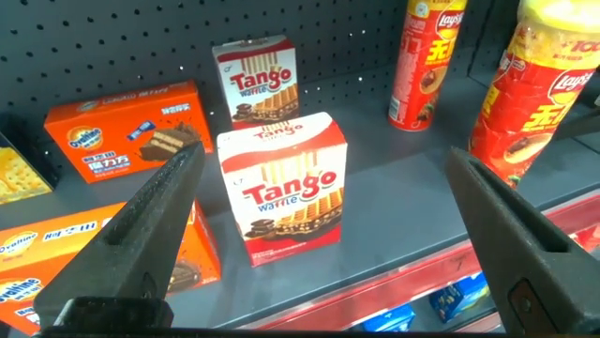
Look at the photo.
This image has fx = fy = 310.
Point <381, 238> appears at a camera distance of thirty-four centimetres.
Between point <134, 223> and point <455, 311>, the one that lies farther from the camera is point <455, 311>.
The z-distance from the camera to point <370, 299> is thirty-one centimetres.
